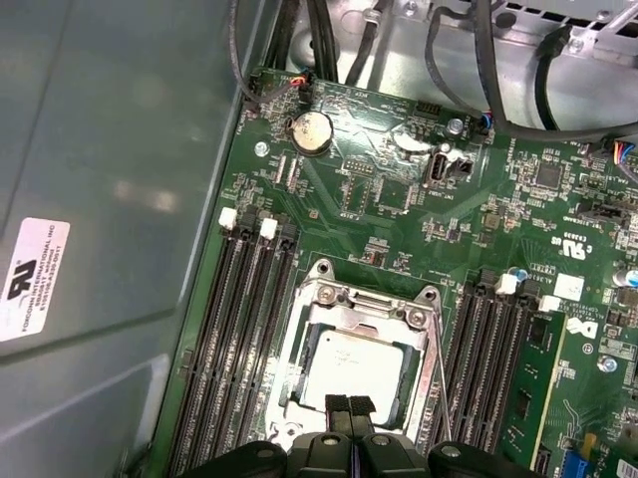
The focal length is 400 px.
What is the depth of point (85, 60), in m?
0.095
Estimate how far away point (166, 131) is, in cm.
14.4
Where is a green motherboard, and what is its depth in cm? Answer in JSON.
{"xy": [411, 203], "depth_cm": 20.2}
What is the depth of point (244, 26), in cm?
18.9
